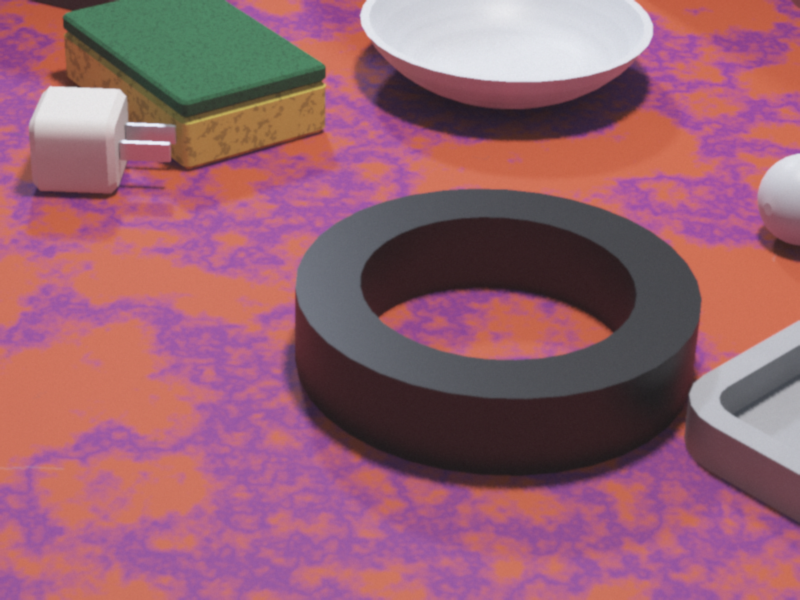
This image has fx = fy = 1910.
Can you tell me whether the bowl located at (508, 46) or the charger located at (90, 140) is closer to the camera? That's the charger.
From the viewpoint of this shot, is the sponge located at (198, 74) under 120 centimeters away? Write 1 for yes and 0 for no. 1
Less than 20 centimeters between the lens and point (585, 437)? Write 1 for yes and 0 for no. 0
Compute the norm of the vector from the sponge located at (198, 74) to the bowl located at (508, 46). approx 13 centimeters
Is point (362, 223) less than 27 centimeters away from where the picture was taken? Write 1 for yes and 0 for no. 0
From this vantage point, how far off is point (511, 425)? Maybe 48 centimeters.
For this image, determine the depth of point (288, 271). Point (288, 271) sits about 57 centimeters away.
